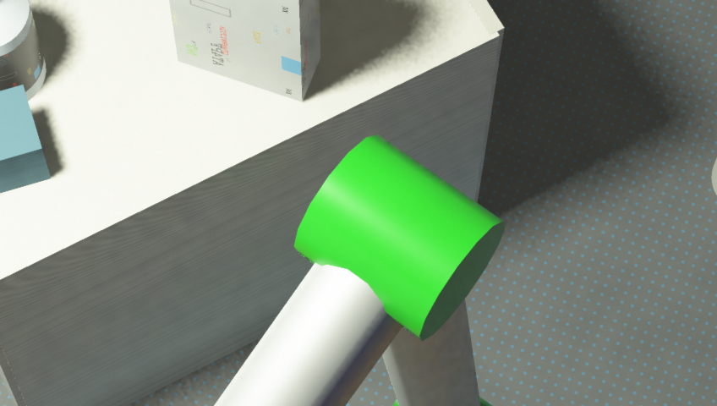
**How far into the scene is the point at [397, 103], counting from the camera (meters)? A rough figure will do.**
1.6

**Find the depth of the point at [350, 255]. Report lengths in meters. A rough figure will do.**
1.1

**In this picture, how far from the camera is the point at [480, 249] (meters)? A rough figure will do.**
1.1

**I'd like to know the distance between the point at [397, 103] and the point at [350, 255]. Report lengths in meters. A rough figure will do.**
0.5

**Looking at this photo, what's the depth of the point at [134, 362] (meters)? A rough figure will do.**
1.8

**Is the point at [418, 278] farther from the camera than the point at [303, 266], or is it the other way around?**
point at [303, 266]

